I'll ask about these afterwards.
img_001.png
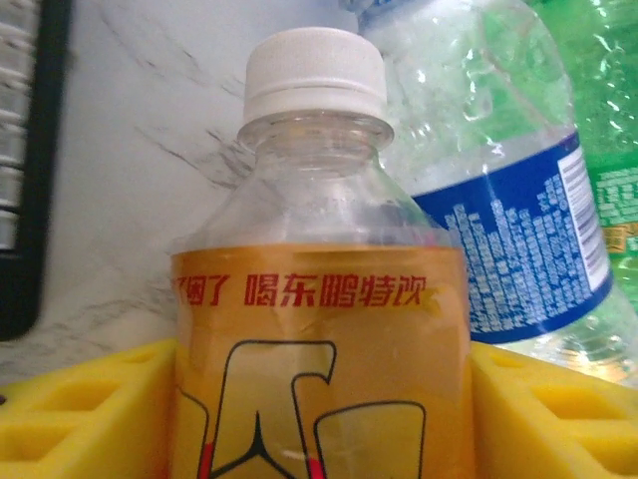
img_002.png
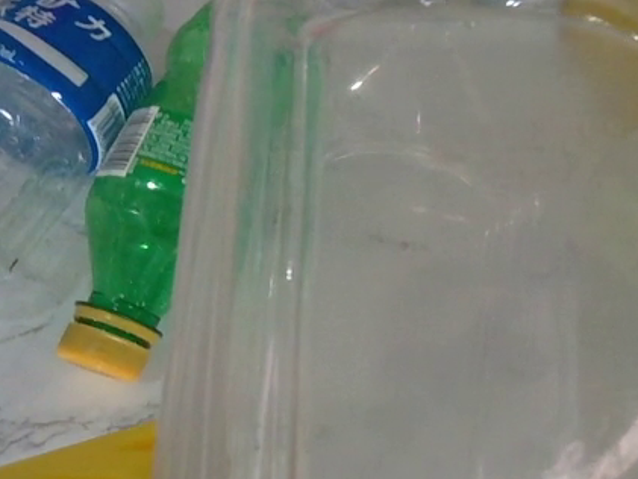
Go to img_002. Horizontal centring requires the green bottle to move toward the right.
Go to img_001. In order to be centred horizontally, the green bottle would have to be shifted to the left.
